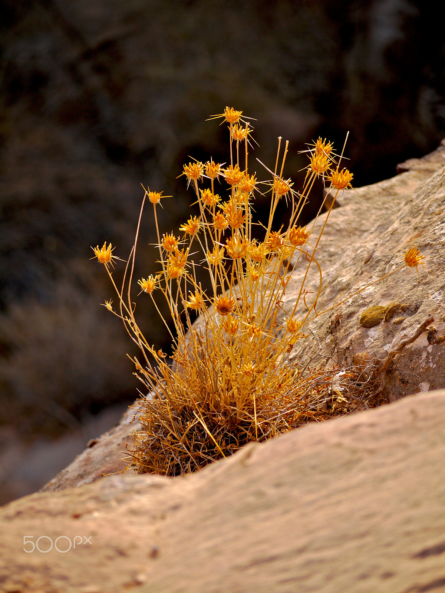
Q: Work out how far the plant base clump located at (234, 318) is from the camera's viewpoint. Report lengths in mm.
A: 523 mm
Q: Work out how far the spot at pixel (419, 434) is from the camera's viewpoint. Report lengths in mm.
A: 323 mm
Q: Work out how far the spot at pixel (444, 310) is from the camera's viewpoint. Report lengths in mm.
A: 521 mm
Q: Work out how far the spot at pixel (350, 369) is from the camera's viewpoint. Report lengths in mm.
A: 561 mm
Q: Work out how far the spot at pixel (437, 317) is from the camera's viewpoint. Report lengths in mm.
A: 522 mm
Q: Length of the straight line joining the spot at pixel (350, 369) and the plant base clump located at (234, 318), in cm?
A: 12.5 cm
